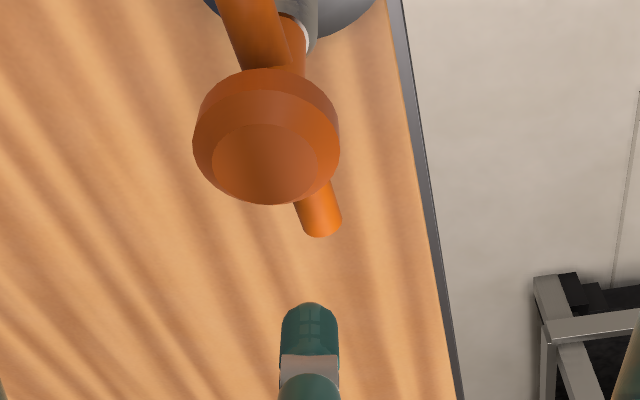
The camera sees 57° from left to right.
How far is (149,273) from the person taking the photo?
460 millimetres

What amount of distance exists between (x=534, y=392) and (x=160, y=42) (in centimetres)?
230.1

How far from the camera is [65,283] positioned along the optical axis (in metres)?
0.469

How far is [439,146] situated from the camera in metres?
1.430

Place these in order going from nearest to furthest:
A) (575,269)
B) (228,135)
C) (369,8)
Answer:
(228,135), (369,8), (575,269)

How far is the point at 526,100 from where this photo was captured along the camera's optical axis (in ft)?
4.392

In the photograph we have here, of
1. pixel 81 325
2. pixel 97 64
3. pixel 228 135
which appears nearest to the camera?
pixel 228 135

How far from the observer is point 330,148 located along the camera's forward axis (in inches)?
6.11

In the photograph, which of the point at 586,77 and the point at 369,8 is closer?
the point at 369,8

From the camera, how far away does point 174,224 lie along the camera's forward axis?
0.422 metres

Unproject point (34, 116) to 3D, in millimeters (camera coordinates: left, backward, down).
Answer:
(174, -357, -51)

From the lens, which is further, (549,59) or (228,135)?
(549,59)

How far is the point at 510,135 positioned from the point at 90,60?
1.228 meters

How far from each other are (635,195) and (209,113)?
1.640m

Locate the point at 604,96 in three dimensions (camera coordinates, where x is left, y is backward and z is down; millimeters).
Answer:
(-646, -1332, -235)

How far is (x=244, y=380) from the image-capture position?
0.574 meters

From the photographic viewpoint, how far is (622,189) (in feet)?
5.021

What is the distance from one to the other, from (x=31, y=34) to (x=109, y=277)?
0.209 metres

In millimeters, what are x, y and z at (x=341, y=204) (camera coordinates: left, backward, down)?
(-15, -409, 3)

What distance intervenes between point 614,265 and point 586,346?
27.9 centimetres

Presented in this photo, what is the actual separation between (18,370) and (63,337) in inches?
3.21

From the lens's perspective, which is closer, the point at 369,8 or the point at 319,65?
the point at 369,8

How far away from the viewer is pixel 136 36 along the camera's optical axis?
32.1cm
